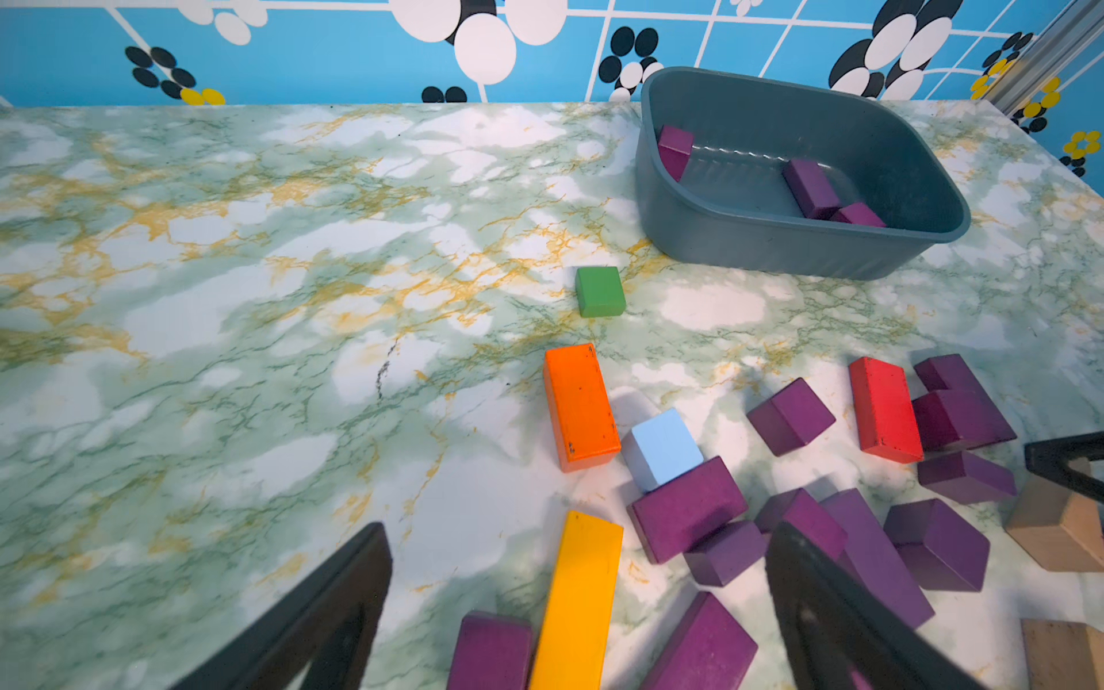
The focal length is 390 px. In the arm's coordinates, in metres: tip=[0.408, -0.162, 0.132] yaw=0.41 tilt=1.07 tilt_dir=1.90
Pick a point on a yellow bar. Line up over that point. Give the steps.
Yellow bar: pixel (584, 578)
Going straight down, the gripper lands at: (535, 573)
Gap right in the image ≈ 0.023 m
Gap up in the image ≈ -0.002 m
Image right, in the arm's axes = (cos(yaw), sin(yaw)) = (cos(0.41), sin(0.41)) = (0.917, 0.399)
Image up, in the arm's axes = (-sin(yaw), cos(yaw)) = (-0.399, 0.917)
Move = gap right * image right + gap up * image up = 0.023 * (0.917, 0.399) + (-0.002) * (-0.399, 0.917) = (0.022, 0.007) m
Target = tip + move = (0.408, -0.162) + (0.022, 0.007) = (0.430, -0.155) m
Length of the move = sqrt(0.022^2 + 0.007^2) = 0.023 m
Lined up before the move (within 0.02 m)? 0.023 >= 0.02, so no
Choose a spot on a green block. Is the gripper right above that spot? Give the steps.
Green block: pixel (600, 293)
Going straight down, the gripper lands at: (535, 573)
Gap right in the image ≈ 0.036 m
Gap up in the image ≈ 0.153 m
Image right, in the arm's axes = (cos(yaw), sin(yaw)) = (cos(0.41), sin(0.41)) = (0.917, 0.399)
Image up, in the arm's axes = (-sin(yaw), cos(yaw)) = (-0.399, 0.917)
Move = gap right * image right + gap up * image up = 0.036 * (0.917, 0.399) + 0.153 * (-0.399, 0.917) = (-0.028, 0.155) m
Target = tip + move = (0.408, -0.162) + (-0.028, 0.155) = (0.380, -0.007) m
Length of the move = sqrt((-0.028)^2 + 0.155^2) = 0.158 m
Lined up (within 0.02 m)? 0.158 >= 0.02, so no
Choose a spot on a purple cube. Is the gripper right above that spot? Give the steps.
Purple cube: pixel (940, 544)
Going straight down, the gripper lands at: (535, 573)
Gap right in the image ≈ 0.206 m
Gap up in the image ≈ 0.011 m
Image right, in the arm's axes = (cos(yaw), sin(yaw)) = (cos(0.41), sin(0.41)) = (0.917, 0.399)
Image up, in the arm's axes = (-sin(yaw), cos(yaw)) = (-0.399, 0.917)
Move = gap right * image right + gap up * image up = 0.206 * (0.917, 0.399) + 0.011 * (-0.399, 0.917) = (0.185, 0.092) m
Target = tip + move = (0.408, -0.162) + (0.185, 0.092) = (0.593, -0.070) m
Length of the move = sqrt(0.185^2 + 0.092^2) = 0.207 m
Lined up (within 0.02 m)? 0.207 >= 0.02, so no
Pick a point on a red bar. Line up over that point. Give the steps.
Red bar: pixel (880, 386)
Going straight down, the gripper lands at: (535, 573)
Gap right in the image ≈ 0.226 m
Gap up in the image ≈ 0.100 m
Image right, in the arm's axes = (cos(yaw), sin(yaw)) = (cos(0.41), sin(0.41)) = (0.917, 0.399)
Image up, in the arm's axes = (-sin(yaw), cos(yaw)) = (-0.399, 0.917)
Move = gap right * image right + gap up * image up = 0.226 * (0.917, 0.399) + 0.100 * (-0.399, 0.917) = (0.167, 0.182) m
Target = tip + move = (0.408, -0.162) + (0.167, 0.182) = (0.575, 0.020) m
Length of the move = sqrt(0.167^2 + 0.182^2) = 0.247 m
Lined up before the move (within 0.02 m)? 0.247 >= 0.02, so no
